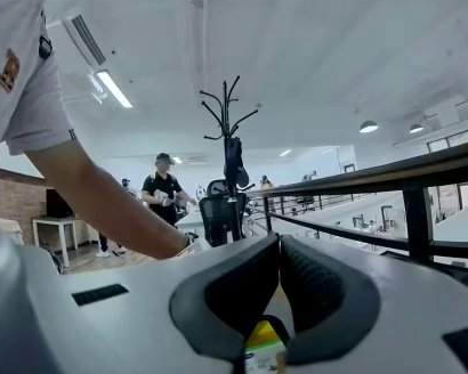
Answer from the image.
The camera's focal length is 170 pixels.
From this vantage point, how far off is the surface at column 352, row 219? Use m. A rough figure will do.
Looks like 6.44m.
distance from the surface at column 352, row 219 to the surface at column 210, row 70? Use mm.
Roughly 7902mm.
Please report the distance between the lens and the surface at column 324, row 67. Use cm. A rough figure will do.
Roughly 381cm from the viewpoint.
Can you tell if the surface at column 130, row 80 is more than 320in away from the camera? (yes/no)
No
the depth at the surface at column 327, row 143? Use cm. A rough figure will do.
Roughly 645cm from the viewpoint.
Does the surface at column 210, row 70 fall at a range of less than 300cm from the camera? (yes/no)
No
